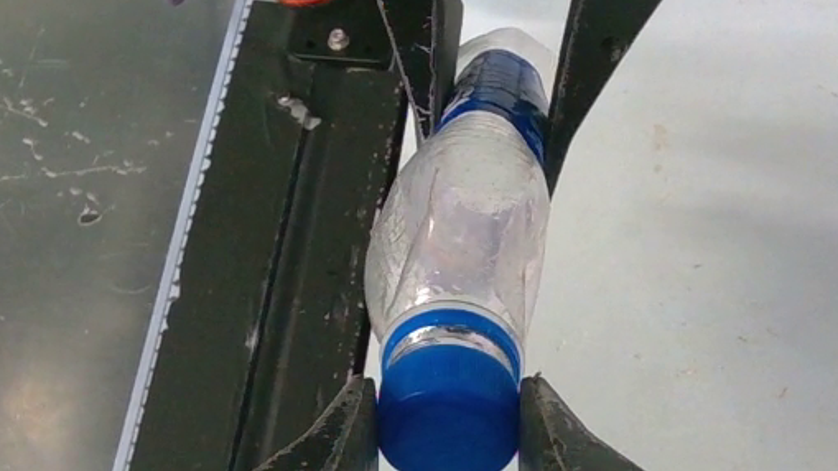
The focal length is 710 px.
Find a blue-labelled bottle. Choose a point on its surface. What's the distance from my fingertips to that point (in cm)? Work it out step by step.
Where the fingertips would meet: at (450, 393), depth ≈ 14.9 cm
Blue-labelled bottle: at (455, 257), depth ≈ 17.1 cm
Forward = object depth - fingertip depth = 17.1 - 14.9 = 2.2 cm
Right of the fingertips ≈ 0.1 cm
Down from the fingertips ≈ -3.0 cm
Total distance = √(forward² + right² + down²) = √(2.2² + 0.1² + (-3.0)²) = 3.7 cm
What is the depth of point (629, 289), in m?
0.428
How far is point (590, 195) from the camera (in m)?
0.448
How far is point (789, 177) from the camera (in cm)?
44.5
